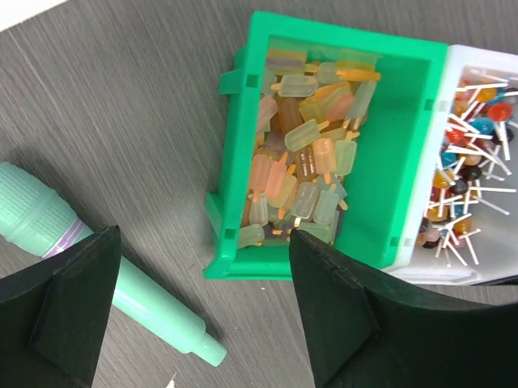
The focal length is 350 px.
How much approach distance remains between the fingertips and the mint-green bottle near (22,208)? 55 millimeters
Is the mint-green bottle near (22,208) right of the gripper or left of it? left
